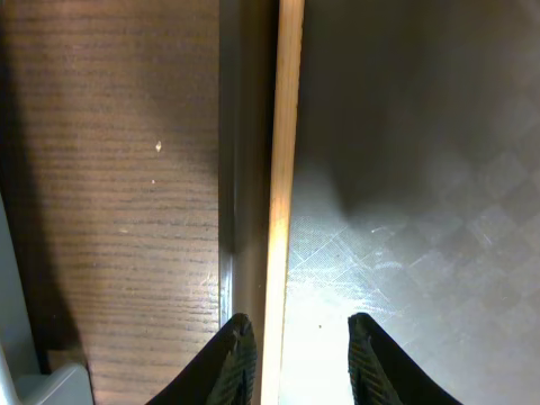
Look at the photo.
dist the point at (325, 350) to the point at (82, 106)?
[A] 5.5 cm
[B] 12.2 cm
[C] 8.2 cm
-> B
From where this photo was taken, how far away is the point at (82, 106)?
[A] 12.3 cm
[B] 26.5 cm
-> A
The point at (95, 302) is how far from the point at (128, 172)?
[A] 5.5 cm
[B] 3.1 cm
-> A
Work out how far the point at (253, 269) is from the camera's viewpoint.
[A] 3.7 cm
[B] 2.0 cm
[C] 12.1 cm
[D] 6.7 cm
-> C
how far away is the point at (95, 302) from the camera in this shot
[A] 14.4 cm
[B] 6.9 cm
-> A
